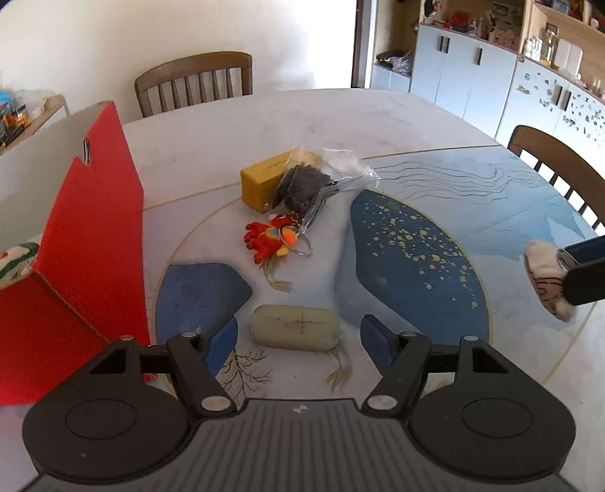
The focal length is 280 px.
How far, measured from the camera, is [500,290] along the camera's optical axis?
0.625 feet

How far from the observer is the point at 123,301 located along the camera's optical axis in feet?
0.462

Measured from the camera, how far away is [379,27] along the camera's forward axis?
223.7 cm

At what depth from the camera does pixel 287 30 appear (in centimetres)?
93.3

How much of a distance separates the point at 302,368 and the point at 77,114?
285 mm

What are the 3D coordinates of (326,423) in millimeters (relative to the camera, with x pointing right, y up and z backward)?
(6, -37, -52)

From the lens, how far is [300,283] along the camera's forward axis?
197mm

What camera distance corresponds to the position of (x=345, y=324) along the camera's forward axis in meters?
0.175

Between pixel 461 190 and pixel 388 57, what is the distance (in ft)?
9.814

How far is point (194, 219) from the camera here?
24.2cm

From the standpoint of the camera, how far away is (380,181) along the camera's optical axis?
0.937 feet

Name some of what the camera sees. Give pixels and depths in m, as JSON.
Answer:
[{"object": "grey-green oblong block", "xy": [294, 328], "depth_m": 0.156}, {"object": "open red box", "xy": [95, 227], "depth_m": 0.125}, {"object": "yellow box", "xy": [265, 182], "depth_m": 0.226}, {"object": "red plush keychain", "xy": [270, 238], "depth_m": 0.203}]

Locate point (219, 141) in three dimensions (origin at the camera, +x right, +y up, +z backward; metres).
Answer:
(-0.107, 0.146, -0.346)

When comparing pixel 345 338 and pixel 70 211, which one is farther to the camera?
pixel 345 338

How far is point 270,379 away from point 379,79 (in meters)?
3.215

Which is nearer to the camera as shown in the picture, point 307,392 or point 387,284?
point 307,392

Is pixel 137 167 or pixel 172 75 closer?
pixel 137 167

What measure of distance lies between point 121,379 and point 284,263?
154mm
